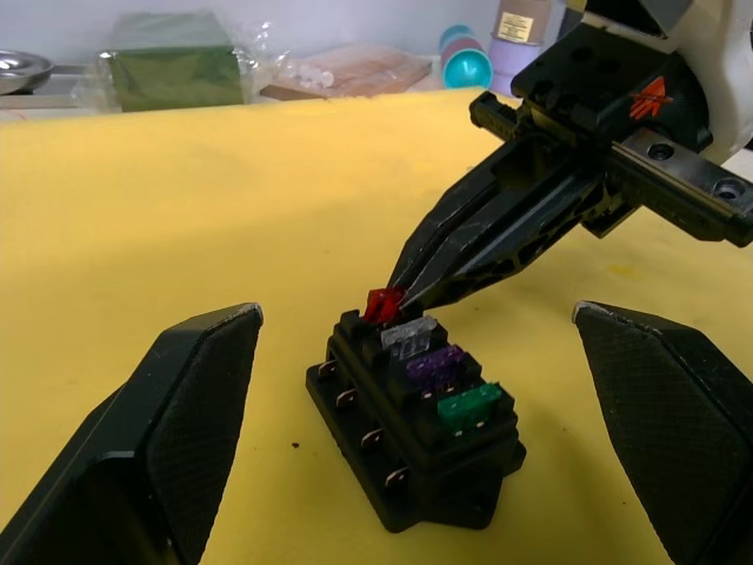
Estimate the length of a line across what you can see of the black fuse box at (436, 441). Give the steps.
Real size: about 7.1 cm
Endpoints: (368, 322), (485, 526)
Apparent size = sqrt((485 - 368)^2 + (526 - 322)^2) = 235 px
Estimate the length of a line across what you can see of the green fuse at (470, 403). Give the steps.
Real size: about 1.1 cm
Endpoints: (466, 391), (478, 426)
Apparent size = sqrt((478 - 466)^2 + (426 - 391)^2) = 37 px
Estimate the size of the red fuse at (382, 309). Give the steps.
Real size: about 1.2 cm
Endpoints: (380, 323), (387, 289)
Apparent size = sqrt((387 - 380)^2 + (323 - 289)^2) = 35 px
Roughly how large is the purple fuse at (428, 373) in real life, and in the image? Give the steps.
Real size: about 1.7 cm
Endpoints: (411, 381), (461, 359)
Apparent size = sqrt((461 - 411)^2 + (381 - 359)^2) = 55 px
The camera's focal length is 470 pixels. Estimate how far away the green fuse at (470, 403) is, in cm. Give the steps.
Depth = focal length * real size / apparent size = 470 * 1.1 / 37 = 14.0 cm
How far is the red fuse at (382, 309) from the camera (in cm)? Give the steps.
Depth = focal length * real size / apparent size = 470 * 1.2 / 35 = 16.1 cm
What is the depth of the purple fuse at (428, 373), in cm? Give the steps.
Depth = focal length * real size / apparent size = 470 * 1.7 / 55 = 14.5 cm
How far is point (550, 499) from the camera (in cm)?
14.3
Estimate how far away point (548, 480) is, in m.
0.149
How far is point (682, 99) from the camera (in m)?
0.135
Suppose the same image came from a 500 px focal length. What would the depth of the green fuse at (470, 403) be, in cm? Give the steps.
Depth = focal length * real size / apparent size = 500 * 1.1 / 37 = 14.9 cm
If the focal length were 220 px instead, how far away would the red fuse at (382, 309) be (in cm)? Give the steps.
Depth = focal length * real size / apparent size = 220 * 1.2 / 35 = 7.5 cm
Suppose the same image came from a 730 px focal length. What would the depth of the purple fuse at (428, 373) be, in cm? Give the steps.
Depth = focal length * real size / apparent size = 730 * 1.7 / 55 = 22.6 cm
